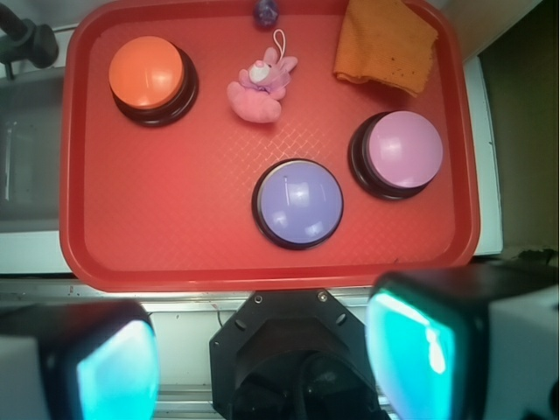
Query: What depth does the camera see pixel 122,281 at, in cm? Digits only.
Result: 26.6
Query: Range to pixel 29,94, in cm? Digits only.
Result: 28.3
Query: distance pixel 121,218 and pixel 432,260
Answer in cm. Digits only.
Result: 31.3
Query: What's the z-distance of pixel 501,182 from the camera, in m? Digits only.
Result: 0.296
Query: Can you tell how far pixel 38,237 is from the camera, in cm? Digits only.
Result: 27.7
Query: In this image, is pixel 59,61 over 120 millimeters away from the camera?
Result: yep
